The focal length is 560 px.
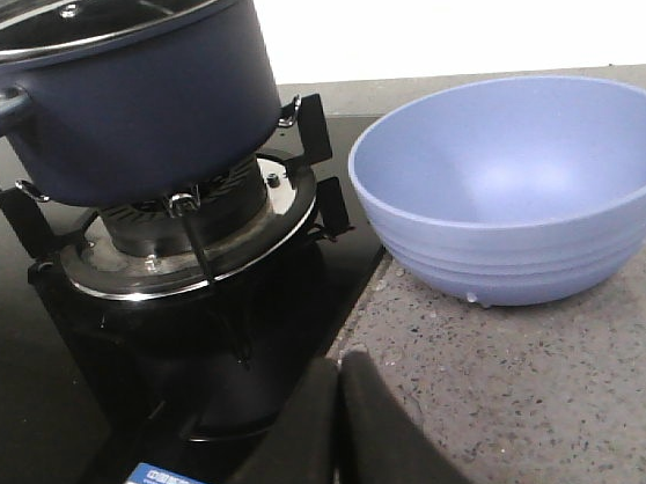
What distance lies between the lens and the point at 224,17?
11.42 inches

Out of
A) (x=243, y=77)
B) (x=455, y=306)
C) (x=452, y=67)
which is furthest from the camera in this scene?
(x=452, y=67)

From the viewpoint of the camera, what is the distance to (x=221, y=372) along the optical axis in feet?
0.903

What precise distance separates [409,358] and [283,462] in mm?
191

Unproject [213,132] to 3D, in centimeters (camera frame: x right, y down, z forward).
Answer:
(-5.8, -5.8, 30.2)

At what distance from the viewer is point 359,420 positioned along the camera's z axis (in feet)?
0.283

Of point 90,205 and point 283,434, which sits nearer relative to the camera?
point 283,434

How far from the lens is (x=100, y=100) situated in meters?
0.274

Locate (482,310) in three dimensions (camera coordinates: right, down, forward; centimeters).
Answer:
(7.7, 3.4, 27.3)

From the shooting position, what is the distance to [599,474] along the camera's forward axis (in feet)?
0.643

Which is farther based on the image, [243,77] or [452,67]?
[452,67]

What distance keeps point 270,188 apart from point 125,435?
7.70 inches

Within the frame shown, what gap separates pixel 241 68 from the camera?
12.03 inches

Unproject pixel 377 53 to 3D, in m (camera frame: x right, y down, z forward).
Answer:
(0.055, -0.189, 0.569)

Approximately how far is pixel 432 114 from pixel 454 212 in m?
0.058

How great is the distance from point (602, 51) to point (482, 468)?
0.424 m

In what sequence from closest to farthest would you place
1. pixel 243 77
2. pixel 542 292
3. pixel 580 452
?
pixel 580 452 < pixel 542 292 < pixel 243 77

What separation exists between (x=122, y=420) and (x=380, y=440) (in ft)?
0.703

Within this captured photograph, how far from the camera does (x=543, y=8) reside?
0.492m

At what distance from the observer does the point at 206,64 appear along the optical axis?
288mm

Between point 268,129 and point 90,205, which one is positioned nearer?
point 90,205

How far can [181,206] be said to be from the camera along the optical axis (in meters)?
0.304

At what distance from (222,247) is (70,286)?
0.342ft
